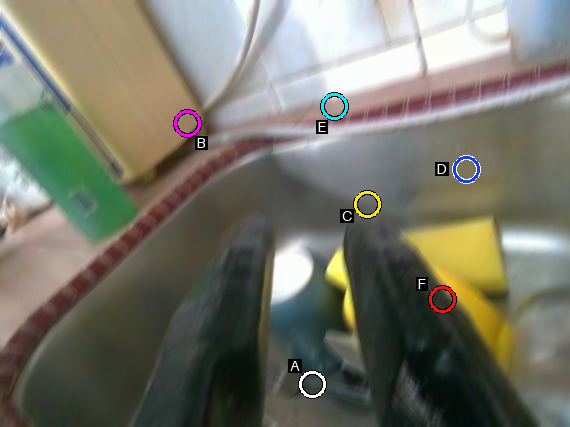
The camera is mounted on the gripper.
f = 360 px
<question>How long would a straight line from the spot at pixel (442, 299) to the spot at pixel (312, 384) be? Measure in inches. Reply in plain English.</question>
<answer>Estimated: 11.4 inches.</answer>
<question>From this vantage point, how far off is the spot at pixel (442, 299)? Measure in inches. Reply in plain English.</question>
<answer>2.5 inches.</answer>
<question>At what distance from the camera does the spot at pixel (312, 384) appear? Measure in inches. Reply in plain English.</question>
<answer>12.4 inches or so.</answer>
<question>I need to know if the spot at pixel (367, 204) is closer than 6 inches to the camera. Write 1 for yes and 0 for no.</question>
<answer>0</answer>
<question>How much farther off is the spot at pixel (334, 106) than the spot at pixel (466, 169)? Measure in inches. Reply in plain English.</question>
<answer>By about 3.5 inches.</answer>
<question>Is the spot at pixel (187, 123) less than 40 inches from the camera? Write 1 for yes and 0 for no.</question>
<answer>1</answer>
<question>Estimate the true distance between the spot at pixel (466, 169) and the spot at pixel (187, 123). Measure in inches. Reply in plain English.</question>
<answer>The distance is about 13.7 inches.</answer>
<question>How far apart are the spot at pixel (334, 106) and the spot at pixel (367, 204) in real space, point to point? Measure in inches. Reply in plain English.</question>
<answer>Approximately 4.4 inches.</answer>
